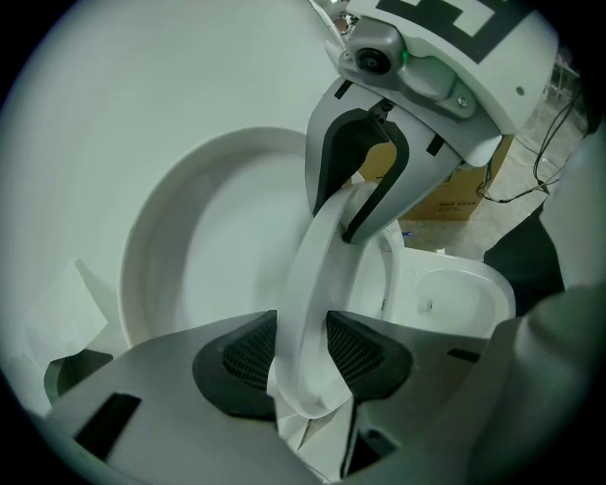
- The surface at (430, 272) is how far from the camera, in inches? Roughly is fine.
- around 16 in
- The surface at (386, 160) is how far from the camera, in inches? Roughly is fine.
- around 19 in
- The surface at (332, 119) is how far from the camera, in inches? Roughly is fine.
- around 3 in
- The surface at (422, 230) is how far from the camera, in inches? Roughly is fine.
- around 30 in
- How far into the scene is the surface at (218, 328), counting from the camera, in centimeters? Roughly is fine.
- around 6 cm
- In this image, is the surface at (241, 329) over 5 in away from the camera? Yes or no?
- no
